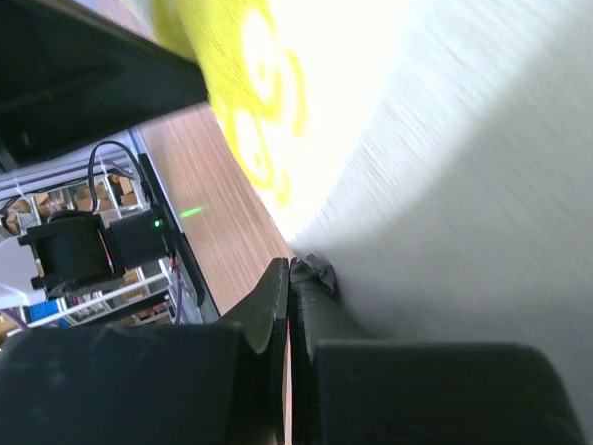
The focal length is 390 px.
Give the depth of the spot at pixel column 296, row 209 relative to the camera.
1) 5.9 centimetres
2) 12.9 centimetres
2
distance the spot at pixel column 121, row 260 and the spot at pixel column 486, row 181
1) 143.0 centimetres
2) 43.9 centimetres
3) 79.2 centimetres
4) 24.3 centimetres
2
closer to camera: the spot at pixel column 121, row 260 or the spot at pixel column 286, row 62?
1) the spot at pixel column 121, row 260
2) the spot at pixel column 286, row 62
2
quick check: the spot at pixel column 283, row 174 or the spot at pixel column 486, row 181 closer to cam?
1) the spot at pixel column 283, row 174
2) the spot at pixel column 486, row 181
2
Could you work out the distance between the spot at pixel column 296, row 209 and the spot at pixel column 232, row 267?
1) 6.4 centimetres
2) 14.5 centimetres
3) 4.3 centimetres
4) 9.6 centimetres
2
Tell me the distance from the viewpoint to the spot at pixel column 355, row 234.
1) 10.1 centimetres
2) 17.0 centimetres
1
So how far away from us is the spot at pixel column 232, row 267 in this picture?
1) 26.3 centimetres
2) 43.6 centimetres
3) 9.6 centimetres
4) 15.9 centimetres
1
